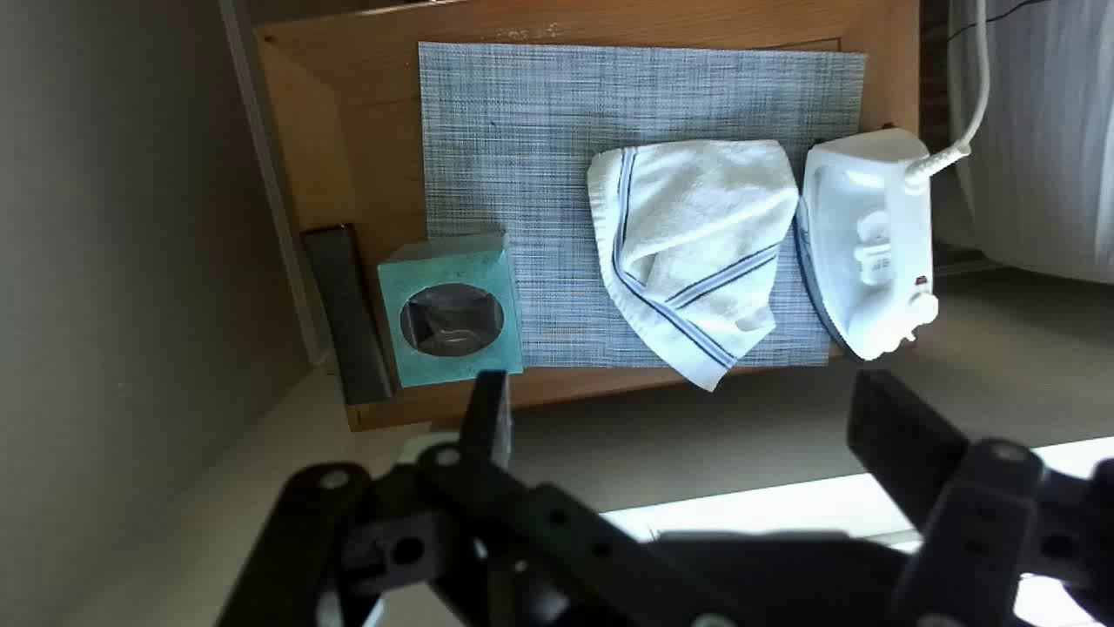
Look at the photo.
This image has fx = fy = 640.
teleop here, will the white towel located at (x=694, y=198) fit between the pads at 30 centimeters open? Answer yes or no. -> yes
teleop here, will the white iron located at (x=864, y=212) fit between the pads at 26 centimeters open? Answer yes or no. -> yes
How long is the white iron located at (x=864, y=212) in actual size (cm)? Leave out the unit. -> 23.1
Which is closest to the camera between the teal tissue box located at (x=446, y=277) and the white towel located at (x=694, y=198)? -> teal tissue box
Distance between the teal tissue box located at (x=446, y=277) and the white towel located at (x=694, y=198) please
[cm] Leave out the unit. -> 26.7
